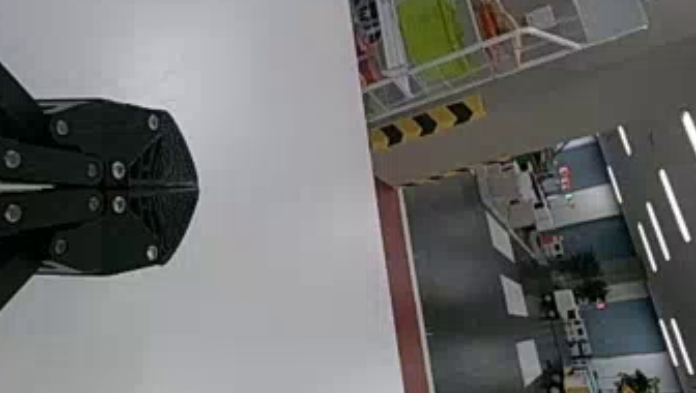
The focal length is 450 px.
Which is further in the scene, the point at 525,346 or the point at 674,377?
the point at 674,377

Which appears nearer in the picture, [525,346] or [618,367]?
[525,346]

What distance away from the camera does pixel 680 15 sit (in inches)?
74.43

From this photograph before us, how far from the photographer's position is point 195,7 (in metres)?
0.356

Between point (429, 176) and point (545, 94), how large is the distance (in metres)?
1.033

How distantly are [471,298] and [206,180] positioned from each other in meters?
4.532

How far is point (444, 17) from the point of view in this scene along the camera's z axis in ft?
5.354

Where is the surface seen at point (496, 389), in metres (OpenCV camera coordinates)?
(1.430, 1.868, 4.368)

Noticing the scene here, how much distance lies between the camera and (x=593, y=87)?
217.2cm

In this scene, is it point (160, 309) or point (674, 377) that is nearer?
point (160, 309)

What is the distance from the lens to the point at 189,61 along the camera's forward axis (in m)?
0.334

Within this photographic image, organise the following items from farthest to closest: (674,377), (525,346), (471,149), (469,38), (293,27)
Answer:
(674,377), (525,346), (471,149), (469,38), (293,27)

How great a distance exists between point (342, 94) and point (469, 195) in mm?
5574

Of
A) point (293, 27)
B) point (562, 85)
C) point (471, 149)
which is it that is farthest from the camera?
point (471, 149)

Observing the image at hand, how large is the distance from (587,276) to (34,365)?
40.649 ft

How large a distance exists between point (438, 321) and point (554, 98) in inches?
76.29

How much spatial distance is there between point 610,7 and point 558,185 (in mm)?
9855

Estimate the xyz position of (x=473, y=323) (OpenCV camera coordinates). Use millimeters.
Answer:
(1206, 1224, 4352)

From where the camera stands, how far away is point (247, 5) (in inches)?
16.87

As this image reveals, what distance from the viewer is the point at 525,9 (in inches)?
88.52

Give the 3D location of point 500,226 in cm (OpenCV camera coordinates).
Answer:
(253.2, 49.6, 748.5)

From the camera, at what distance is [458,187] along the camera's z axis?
5457mm

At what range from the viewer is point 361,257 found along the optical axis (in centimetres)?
51.0
